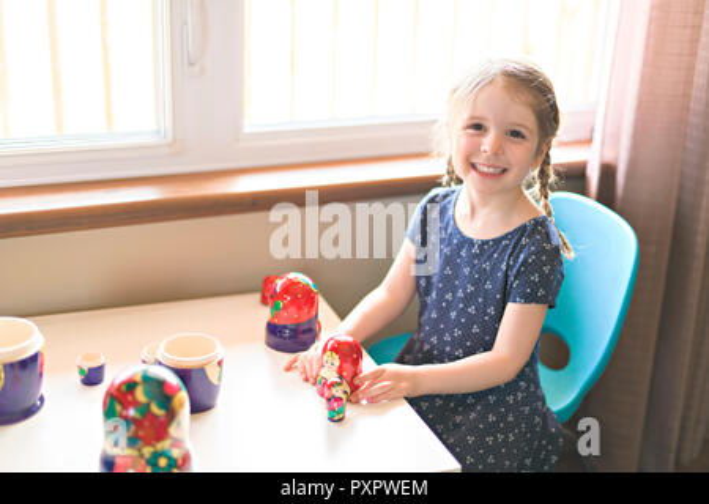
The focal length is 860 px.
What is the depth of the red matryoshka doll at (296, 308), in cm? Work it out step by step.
Opposite edges: (292, 272), (292, 353)
Real span ≈ 12.6 cm
Span in pixels = 353 - 272 = 81 px
Depth = focal length * real span / span in pixels = 860 * 12.6 / 81 = 133.8 cm
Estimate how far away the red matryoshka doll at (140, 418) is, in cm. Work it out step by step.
Opposite edges: (145, 364), (145, 472)
Real span ≈ 12.0 cm
Span in pixels = 472 - 364 = 108 px
Depth = focal length * real span / span in pixels = 860 * 12.0 / 108 = 95.6 cm
